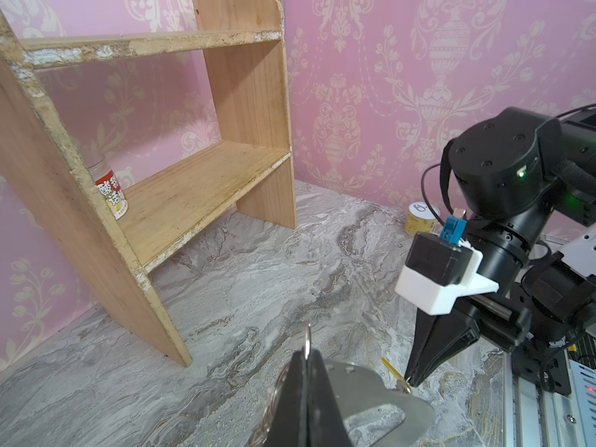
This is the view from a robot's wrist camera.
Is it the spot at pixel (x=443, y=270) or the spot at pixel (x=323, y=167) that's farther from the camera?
The spot at pixel (x=323, y=167).

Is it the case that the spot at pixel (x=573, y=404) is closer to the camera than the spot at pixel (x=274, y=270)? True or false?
True.

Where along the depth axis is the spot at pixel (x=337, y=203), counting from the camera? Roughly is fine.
~31 inches.

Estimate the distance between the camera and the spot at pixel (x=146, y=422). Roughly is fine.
~15 inches.

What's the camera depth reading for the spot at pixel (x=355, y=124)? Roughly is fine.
~30 inches.

